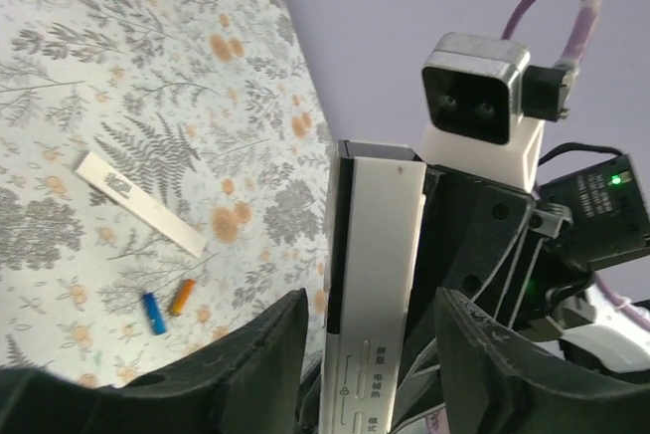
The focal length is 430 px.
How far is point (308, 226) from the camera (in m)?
0.716
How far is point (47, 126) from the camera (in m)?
0.373
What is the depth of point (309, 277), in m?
0.683
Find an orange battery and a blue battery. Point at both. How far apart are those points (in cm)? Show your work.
Orange battery: pixel (185, 291), depth ≈ 46.0 cm
Blue battery: pixel (152, 309), depth ≈ 42.0 cm
Difference across the image ≈ 2.0 cm
Depth difference = 46.0 - 42.0 = 4.0 cm
Total distance = √(difference across the image² + depth difference²) = √(2.0² + 4.0²) = 4.5 cm
